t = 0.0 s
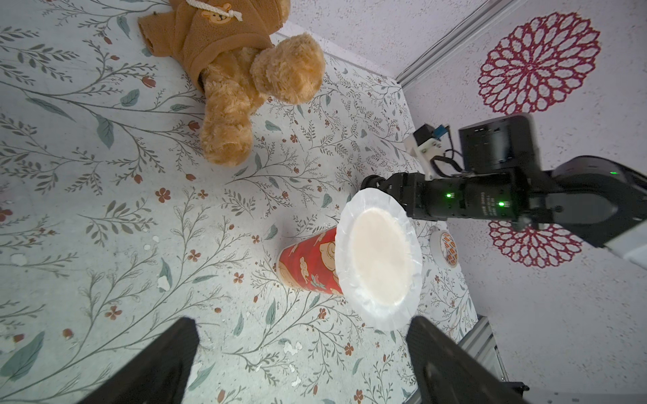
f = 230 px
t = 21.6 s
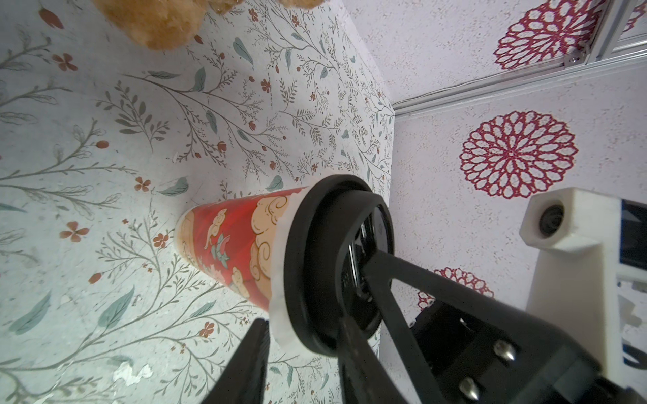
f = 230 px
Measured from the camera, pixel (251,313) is 0.277 m away.
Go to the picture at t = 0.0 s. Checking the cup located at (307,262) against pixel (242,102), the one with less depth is the cup located at (307,262).
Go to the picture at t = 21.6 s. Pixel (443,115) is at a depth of 0.676 m.
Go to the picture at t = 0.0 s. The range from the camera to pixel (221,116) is 0.282 m.
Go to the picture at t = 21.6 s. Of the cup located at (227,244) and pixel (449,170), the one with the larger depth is pixel (449,170).
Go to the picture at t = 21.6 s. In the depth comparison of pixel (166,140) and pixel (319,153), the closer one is pixel (166,140).
